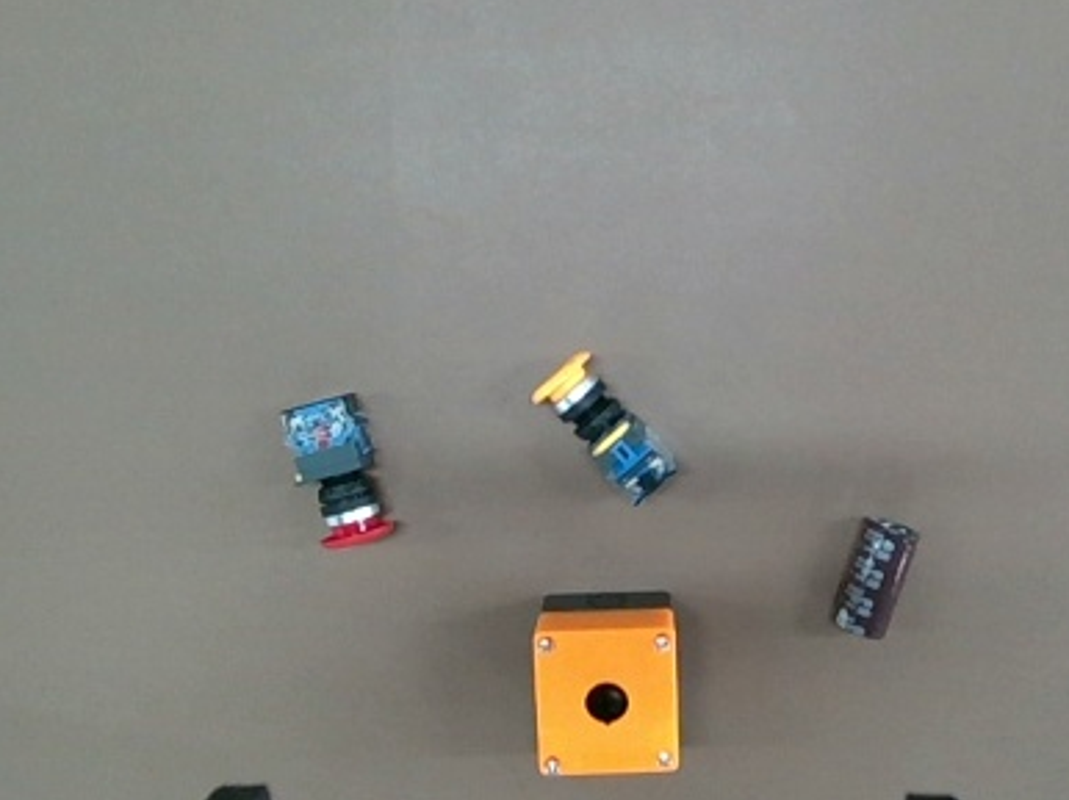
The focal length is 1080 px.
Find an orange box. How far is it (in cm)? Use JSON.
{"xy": [602, 646], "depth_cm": 54.0}
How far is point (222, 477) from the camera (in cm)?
58.1
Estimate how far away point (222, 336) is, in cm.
56.9
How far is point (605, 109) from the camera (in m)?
0.556
